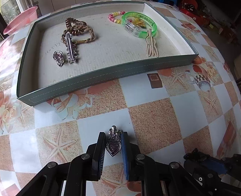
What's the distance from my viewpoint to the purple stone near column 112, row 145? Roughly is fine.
From where the picture was taken, the purple stone near column 112, row 145 is about 12 centimetres away.
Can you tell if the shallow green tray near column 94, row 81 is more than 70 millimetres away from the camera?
yes
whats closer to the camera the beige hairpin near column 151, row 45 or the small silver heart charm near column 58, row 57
Of the beige hairpin near column 151, row 45 and the small silver heart charm near column 58, row 57, the shallower in depth is the small silver heart charm.
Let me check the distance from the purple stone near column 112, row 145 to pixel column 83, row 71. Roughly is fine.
The vector from the purple stone near column 112, row 145 to pixel column 83, row 71 has a length of 11 centimetres.
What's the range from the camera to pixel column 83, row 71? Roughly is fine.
Pixel column 83, row 71 sits 15 centimetres from the camera.
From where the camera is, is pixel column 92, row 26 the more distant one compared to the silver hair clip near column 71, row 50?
yes
